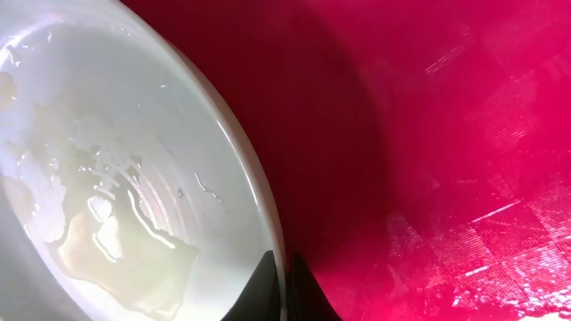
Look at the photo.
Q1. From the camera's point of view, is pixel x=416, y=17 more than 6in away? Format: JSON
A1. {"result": false}

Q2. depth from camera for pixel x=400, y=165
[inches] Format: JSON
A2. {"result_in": 3.1}

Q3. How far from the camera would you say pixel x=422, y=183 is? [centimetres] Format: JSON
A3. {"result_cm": 7.8}

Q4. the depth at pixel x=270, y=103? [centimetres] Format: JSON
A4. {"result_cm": 8.8}

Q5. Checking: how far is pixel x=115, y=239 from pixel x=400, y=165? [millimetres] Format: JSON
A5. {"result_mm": 113}

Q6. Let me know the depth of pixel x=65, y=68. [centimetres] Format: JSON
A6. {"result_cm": 10.4}

